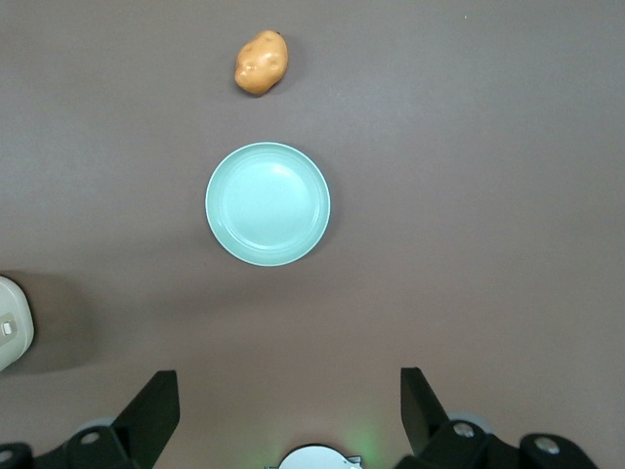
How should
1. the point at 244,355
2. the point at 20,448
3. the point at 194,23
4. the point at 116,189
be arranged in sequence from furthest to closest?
1. the point at 244,355
2. the point at 116,189
3. the point at 194,23
4. the point at 20,448

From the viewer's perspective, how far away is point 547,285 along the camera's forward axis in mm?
667

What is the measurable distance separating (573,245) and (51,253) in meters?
0.898

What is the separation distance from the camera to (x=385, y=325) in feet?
2.204

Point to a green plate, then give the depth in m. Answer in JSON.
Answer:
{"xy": [269, 203], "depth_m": 0.614}

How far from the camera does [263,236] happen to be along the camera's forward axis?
2.049 ft

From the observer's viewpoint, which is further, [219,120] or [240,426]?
[240,426]

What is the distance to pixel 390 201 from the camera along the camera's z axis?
628 mm

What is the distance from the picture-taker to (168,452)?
2.329 feet

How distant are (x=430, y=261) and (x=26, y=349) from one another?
28.62 inches

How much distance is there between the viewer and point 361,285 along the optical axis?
65.6 centimetres

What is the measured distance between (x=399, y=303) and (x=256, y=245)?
0.270m

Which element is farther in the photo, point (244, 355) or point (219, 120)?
point (244, 355)

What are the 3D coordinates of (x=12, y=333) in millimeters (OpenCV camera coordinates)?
(-480, 155, 587)

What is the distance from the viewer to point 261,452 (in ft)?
2.349

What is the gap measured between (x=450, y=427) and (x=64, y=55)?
0.710 metres

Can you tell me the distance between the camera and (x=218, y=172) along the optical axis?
59.1cm

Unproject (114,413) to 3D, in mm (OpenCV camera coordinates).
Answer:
(-375, 331, 691)
